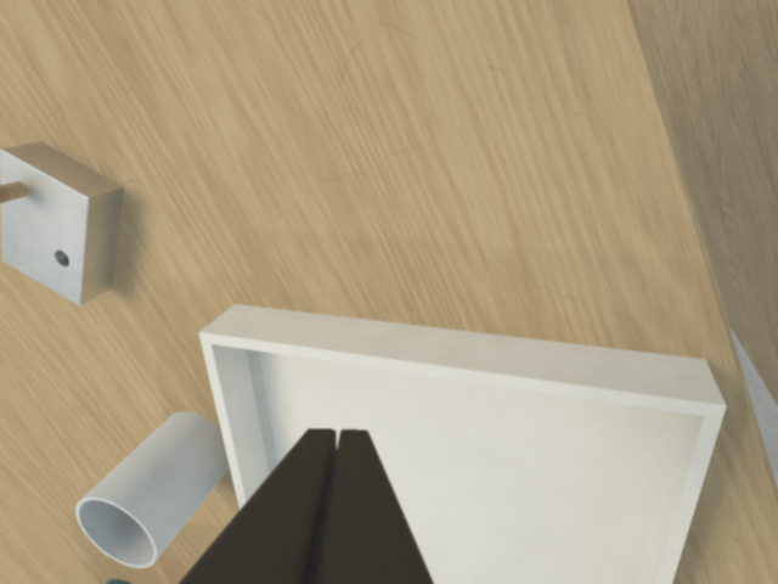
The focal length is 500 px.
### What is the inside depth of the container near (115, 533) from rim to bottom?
5.9 centimetres.

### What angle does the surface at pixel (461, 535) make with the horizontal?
0 deg.

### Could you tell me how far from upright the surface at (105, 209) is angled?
0 deg.

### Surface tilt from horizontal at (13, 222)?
0 deg.

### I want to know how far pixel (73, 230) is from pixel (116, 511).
15.9 centimetres.

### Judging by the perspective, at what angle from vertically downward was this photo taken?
31 deg.

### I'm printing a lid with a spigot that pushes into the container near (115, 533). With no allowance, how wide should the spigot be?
4.6 centimetres.

